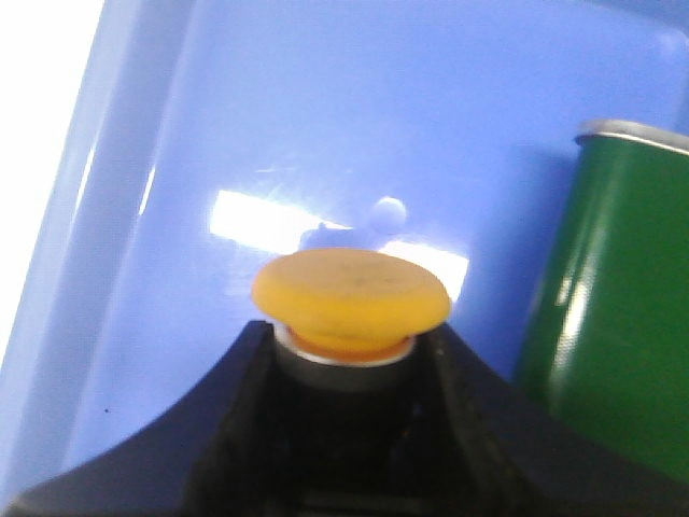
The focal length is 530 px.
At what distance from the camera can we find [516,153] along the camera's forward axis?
22.8cm

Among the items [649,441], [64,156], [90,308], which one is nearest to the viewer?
[649,441]

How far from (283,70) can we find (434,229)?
0.314 feet

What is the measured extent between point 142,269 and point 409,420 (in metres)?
0.15

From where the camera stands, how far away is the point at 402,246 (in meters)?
0.23

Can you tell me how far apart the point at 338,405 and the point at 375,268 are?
0.03 meters

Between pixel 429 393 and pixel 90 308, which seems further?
pixel 90 308

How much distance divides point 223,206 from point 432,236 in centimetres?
9.2

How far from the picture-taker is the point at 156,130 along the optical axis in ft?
0.75

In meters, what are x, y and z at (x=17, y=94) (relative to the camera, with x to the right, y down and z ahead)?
(-0.142, -0.061, 0.230)

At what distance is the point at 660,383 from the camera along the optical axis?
0.547ft

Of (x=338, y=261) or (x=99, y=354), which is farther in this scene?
(x=99, y=354)

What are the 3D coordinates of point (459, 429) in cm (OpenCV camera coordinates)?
(1.8, 3.1, 8.5)

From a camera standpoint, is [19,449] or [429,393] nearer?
[429,393]

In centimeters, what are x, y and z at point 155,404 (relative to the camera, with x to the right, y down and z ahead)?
(-8.2, 7.3, 23.0)

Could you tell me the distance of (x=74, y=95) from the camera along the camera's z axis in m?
0.20

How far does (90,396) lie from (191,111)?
13.0cm

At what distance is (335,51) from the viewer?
231 mm

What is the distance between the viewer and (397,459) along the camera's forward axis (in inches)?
4.50

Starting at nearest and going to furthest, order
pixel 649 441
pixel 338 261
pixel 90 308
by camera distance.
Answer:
1. pixel 338 261
2. pixel 649 441
3. pixel 90 308

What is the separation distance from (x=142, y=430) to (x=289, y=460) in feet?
0.15

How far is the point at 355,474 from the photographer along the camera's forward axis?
0.11 meters

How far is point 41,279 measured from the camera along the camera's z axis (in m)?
0.20
